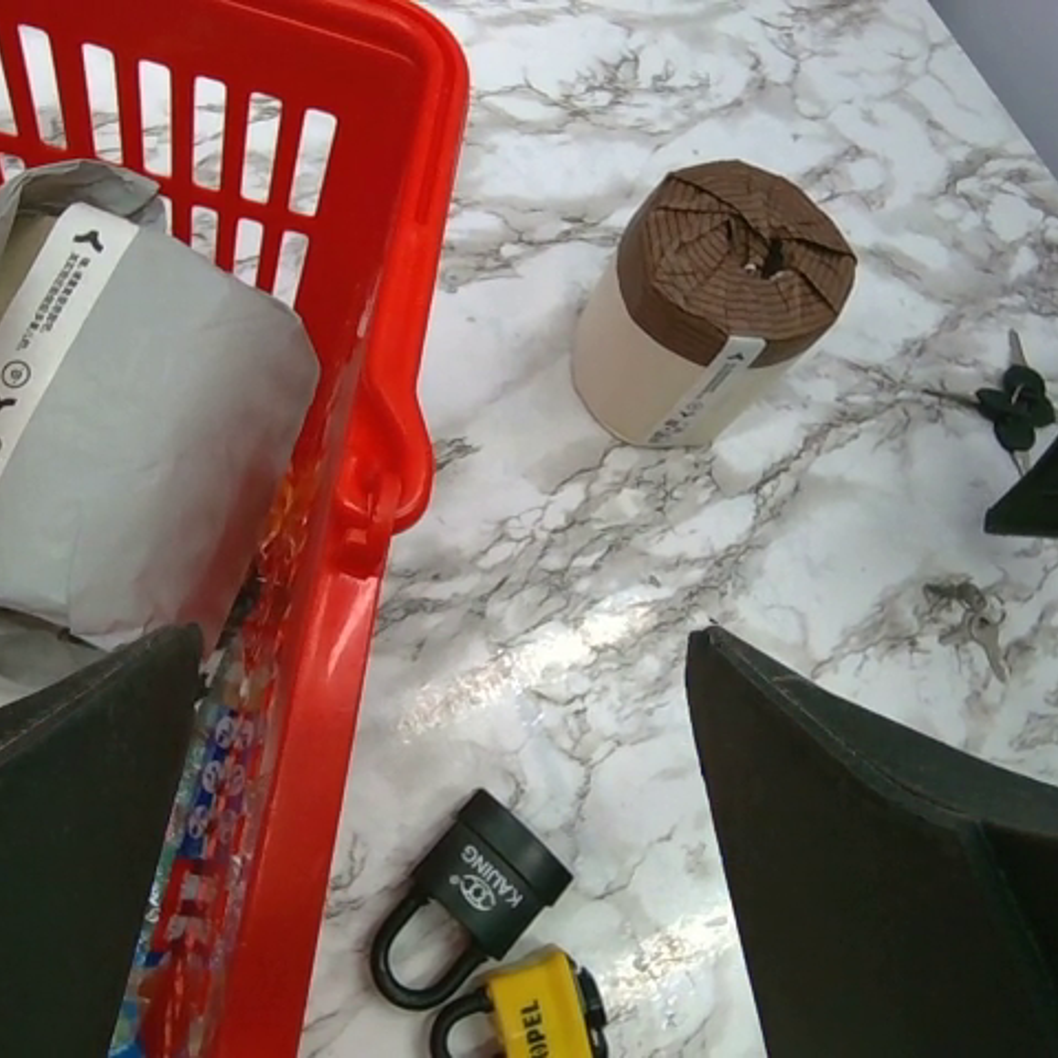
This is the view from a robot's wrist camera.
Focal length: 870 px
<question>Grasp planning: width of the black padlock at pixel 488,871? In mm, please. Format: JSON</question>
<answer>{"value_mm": 49}</answer>
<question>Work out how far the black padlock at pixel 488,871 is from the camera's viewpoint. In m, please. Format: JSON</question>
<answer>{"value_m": 0.362}</answer>
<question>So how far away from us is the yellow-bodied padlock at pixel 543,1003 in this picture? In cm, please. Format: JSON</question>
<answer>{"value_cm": 34.7}</answer>
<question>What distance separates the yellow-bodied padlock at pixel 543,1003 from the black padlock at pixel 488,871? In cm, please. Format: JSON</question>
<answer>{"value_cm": 5.5}</answer>
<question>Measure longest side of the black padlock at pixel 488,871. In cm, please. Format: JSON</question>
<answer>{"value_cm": 8.8}</answer>
